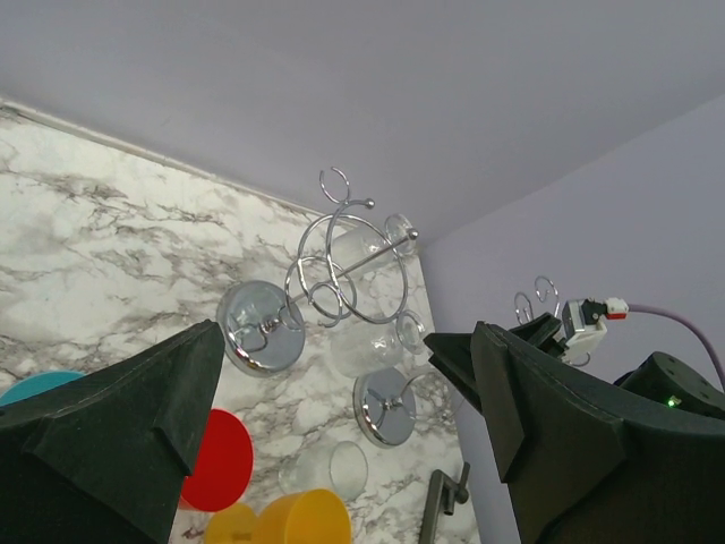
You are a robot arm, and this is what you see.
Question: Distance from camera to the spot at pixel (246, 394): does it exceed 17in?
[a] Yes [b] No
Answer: [a]

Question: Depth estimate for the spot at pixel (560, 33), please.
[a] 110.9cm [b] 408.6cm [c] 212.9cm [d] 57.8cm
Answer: [d]

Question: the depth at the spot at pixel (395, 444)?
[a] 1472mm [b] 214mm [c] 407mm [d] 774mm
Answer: [d]

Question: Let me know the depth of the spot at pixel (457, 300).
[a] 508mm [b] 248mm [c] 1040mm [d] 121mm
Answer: [c]

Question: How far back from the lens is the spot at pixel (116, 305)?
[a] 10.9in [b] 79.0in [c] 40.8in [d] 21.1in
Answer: [d]

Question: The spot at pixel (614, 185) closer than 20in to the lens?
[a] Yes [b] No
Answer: [b]

